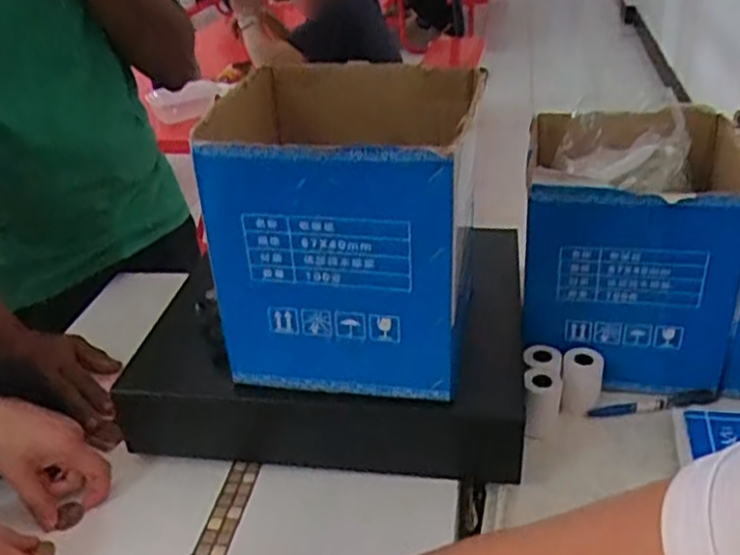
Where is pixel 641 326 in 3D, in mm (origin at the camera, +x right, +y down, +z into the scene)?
(259, 47, 687)

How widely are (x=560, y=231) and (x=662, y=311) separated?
0.123 meters

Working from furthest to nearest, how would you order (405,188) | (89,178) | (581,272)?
(89,178), (581,272), (405,188)

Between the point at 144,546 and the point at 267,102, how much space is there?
402 millimetres

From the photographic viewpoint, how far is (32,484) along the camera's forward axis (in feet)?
2.029

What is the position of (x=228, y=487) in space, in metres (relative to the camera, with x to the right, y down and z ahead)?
(-0.129, 0.191, 0.655)

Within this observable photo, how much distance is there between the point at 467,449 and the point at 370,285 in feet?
0.568

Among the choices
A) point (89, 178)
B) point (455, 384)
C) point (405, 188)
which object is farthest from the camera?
point (89, 178)

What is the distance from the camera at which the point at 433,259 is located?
532 millimetres

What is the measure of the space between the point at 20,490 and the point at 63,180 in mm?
401

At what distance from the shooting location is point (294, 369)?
0.614 meters

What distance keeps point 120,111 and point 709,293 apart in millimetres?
738

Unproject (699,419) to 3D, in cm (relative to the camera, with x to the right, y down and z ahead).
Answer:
(29.7, 12.8, 64.8)

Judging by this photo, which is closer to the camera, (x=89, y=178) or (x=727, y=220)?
(x=727, y=220)

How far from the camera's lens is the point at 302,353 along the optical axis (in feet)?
1.980

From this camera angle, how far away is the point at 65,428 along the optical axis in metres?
0.641

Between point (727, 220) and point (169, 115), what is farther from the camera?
point (169, 115)

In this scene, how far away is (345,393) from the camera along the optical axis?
2.018ft

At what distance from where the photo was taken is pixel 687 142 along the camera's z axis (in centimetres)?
70.3

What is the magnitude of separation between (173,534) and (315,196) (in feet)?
1.052

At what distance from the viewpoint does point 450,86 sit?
24.31 inches

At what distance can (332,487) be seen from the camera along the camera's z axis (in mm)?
619

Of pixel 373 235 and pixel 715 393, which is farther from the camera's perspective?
pixel 715 393
